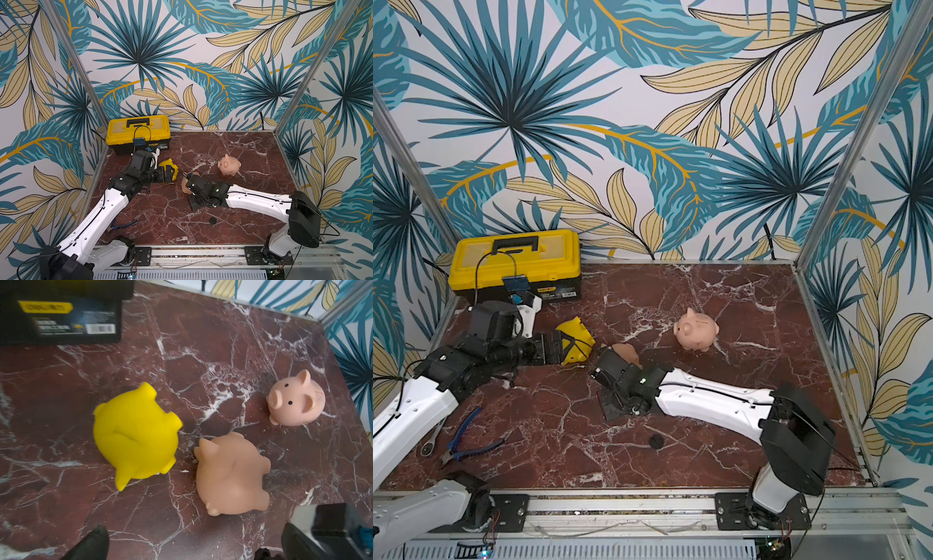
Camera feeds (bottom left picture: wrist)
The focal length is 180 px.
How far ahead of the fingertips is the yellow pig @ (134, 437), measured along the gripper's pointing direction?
11.8 cm
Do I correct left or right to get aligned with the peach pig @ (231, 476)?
Right
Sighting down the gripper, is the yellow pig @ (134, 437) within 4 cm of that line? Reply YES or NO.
NO
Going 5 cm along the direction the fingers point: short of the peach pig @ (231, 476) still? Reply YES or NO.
YES
